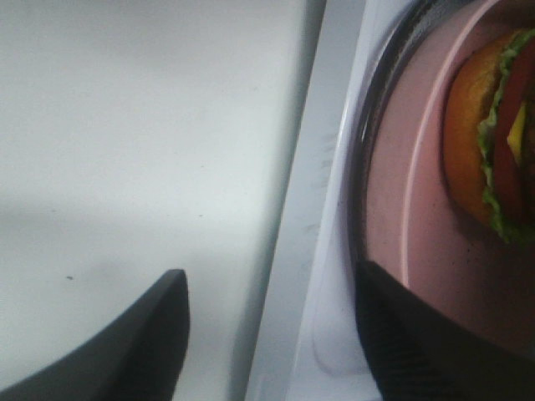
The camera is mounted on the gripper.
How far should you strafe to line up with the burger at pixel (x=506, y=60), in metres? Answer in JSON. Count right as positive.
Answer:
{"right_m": 0.123}
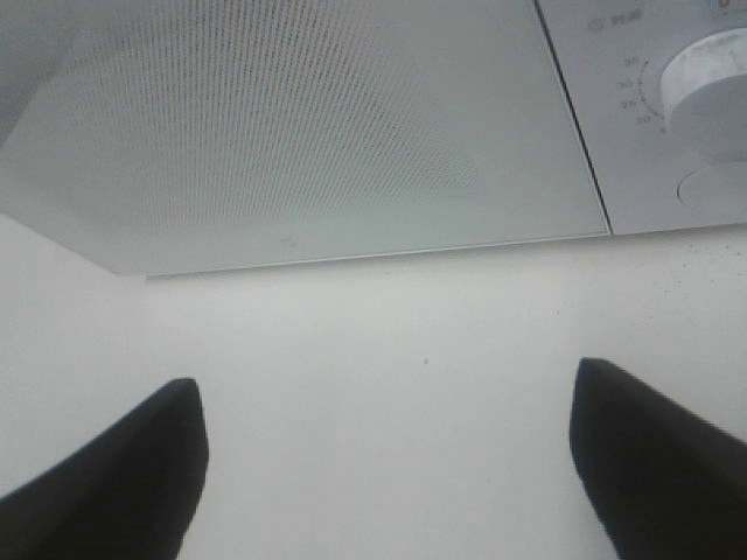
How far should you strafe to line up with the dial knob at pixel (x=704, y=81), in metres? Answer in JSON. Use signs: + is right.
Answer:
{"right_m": 0.101}
